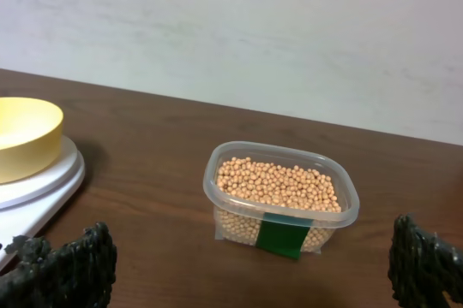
Compute the distance between the fingertips and the pale yellow bowl at pixel (18, 121). (Unit: centimetres) Roughly is fine.
35

Quick sanity check: is the white scale at pixel (18, 204) closer than 20 centimetres to the end effector tips? Answer yes or no.
No.

